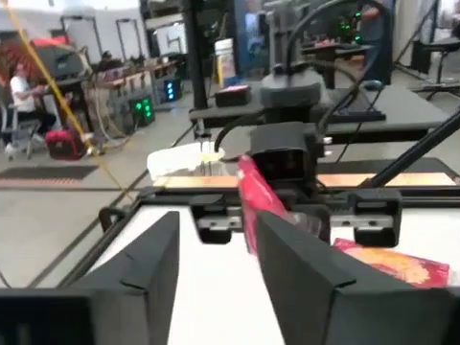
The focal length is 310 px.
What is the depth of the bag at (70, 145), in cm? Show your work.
Physical size ≈ 51.7 cm
Endpoints: (47, 145), (84, 145)
Size in the image = 84 − 47 = 37 px
Depth = focal length × physical size ÷ size in the image = 310 × 51.7 ÷ 37 = 433.2 cm
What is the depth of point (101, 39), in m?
5.231
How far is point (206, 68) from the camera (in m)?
1.138
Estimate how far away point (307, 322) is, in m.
0.069
